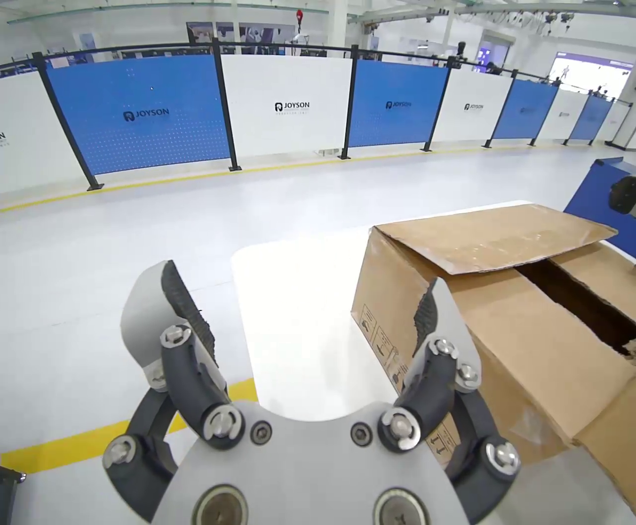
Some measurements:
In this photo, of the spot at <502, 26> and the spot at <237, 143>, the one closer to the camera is the spot at <237, 143>.
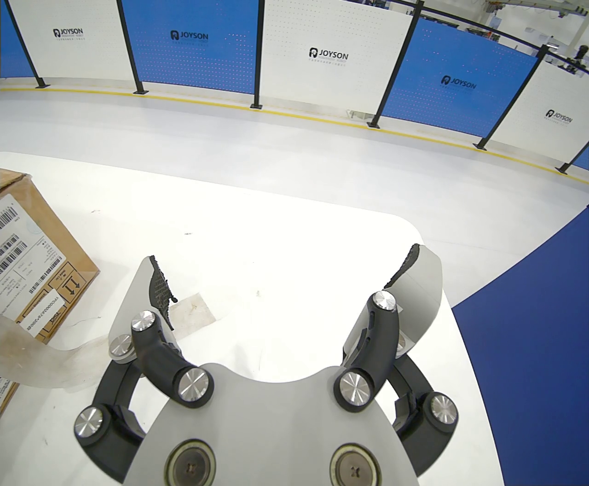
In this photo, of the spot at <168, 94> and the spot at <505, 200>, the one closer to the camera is the spot at <505, 200>.
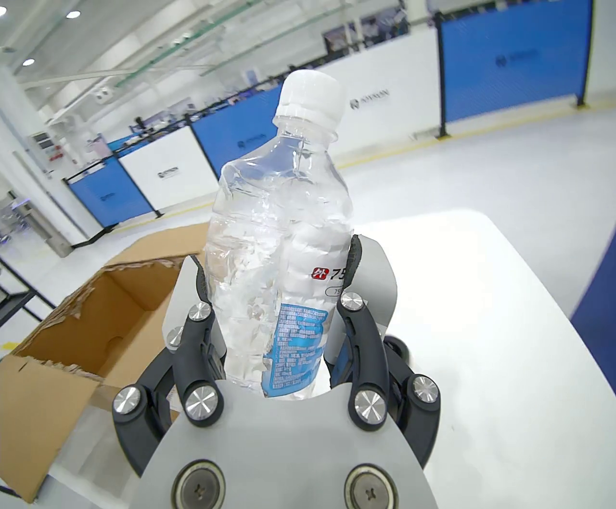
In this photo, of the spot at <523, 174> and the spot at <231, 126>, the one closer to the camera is the spot at <523, 174>.
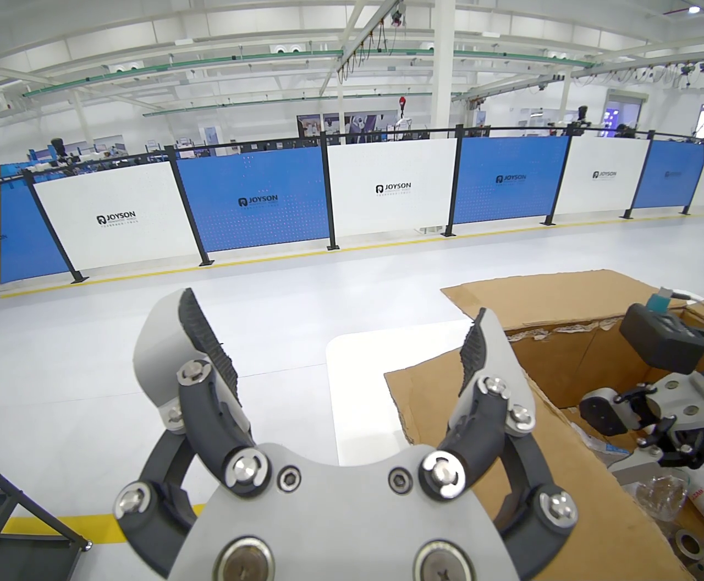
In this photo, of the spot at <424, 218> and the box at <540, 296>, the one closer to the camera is the box at <540, 296>.
